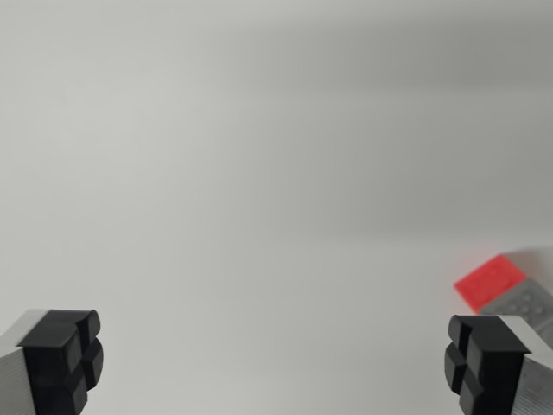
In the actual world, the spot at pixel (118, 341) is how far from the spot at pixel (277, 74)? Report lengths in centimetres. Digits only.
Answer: 31.2
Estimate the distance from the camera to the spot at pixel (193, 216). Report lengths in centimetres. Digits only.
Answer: 41.3
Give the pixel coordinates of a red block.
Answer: (491, 279)
